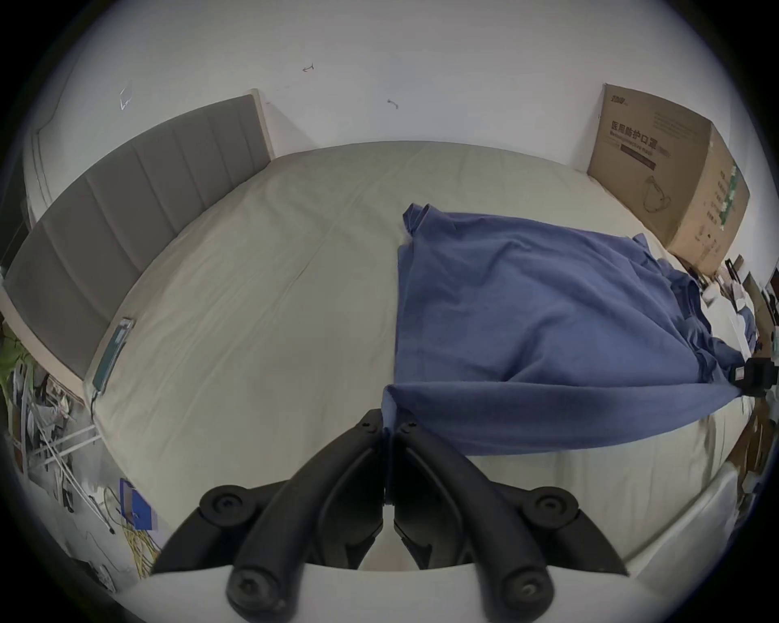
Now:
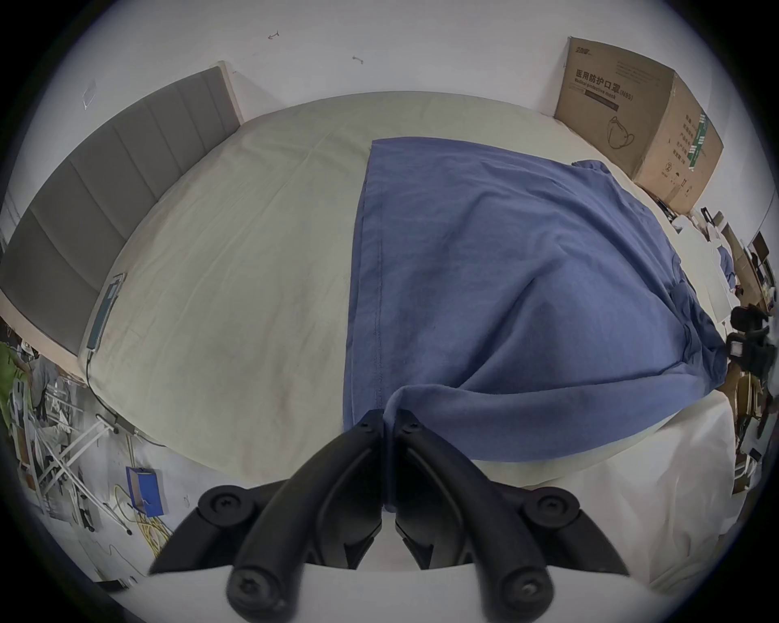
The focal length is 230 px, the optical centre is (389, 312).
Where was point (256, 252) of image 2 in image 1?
[265, 365]
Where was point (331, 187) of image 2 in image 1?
[354, 286]
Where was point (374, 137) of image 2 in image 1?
[404, 209]
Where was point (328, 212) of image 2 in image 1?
[349, 328]
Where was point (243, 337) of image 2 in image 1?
[253, 470]
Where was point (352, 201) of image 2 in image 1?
[377, 315]
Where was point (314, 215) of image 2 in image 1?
[332, 329]
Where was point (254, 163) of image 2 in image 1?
[274, 223]
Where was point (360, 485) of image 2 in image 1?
on the gripper
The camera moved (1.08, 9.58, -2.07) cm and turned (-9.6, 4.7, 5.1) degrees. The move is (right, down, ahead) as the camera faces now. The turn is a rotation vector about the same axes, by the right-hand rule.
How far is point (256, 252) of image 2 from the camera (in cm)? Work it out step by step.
In image 1: (265, 365)
Lens distortion: too large to triangulate
Depth ≈ 22.0 cm
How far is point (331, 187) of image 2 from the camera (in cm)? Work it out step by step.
In image 1: (354, 286)
Lens distortion: too large to triangulate
Depth ≈ 26.8 cm
